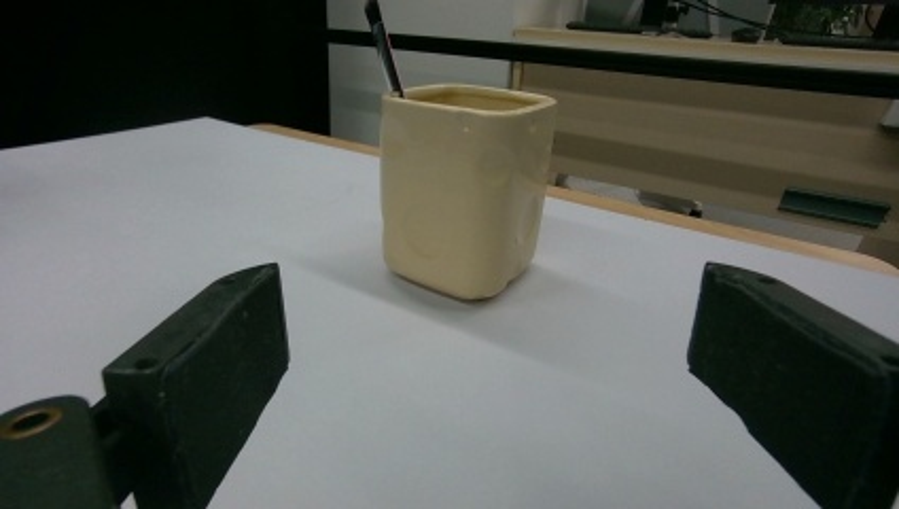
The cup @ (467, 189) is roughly 9.3 cm across.
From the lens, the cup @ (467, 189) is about 23.0 cm away.
